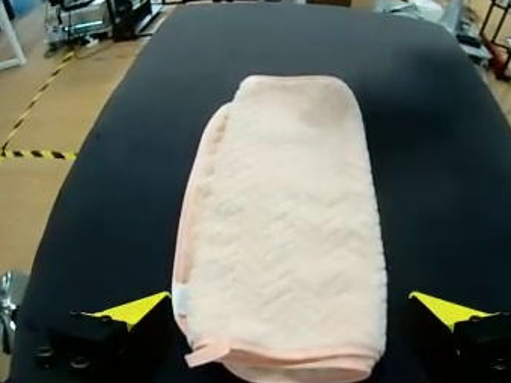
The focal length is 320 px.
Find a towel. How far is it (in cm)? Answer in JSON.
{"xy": [278, 272], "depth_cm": 27.6}
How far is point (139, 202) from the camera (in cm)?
34.6
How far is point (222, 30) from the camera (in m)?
0.587
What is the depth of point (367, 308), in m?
0.250
